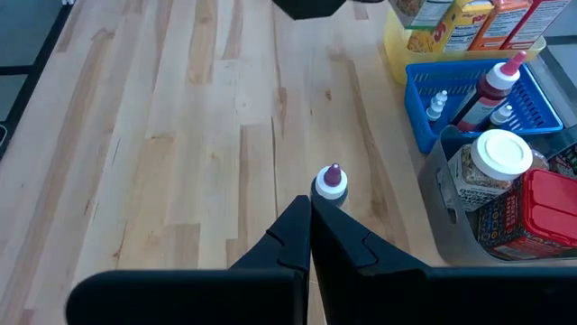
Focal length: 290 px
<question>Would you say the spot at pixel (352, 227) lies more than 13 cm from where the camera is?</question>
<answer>Nope.</answer>
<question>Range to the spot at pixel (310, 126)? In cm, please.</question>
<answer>40.2 cm, roughly.</answer>
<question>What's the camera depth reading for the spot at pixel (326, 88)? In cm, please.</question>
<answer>The spot at pixel (326, 88) sits about 43.5 cm away.</answer>
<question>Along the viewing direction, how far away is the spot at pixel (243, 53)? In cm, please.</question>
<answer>Roughly 47.3 cm.</answer>
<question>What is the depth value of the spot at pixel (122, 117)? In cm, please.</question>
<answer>Around 41.6 cm.</answer>
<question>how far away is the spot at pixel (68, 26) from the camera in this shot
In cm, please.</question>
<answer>It's roughly 51.5 cm from the lens.</answer>
